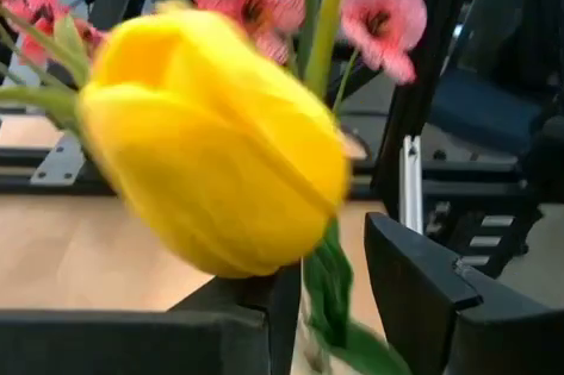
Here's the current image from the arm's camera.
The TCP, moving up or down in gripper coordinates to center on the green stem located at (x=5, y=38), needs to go 5.1 centimetres up.
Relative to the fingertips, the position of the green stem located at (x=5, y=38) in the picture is higher.
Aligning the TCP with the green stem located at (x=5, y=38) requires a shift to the left.
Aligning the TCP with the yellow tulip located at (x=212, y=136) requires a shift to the left.
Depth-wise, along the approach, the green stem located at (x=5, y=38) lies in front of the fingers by 19.3 centimetres.
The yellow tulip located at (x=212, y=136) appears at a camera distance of 6.1 centimetres.
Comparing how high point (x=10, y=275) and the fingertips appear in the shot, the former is lower.
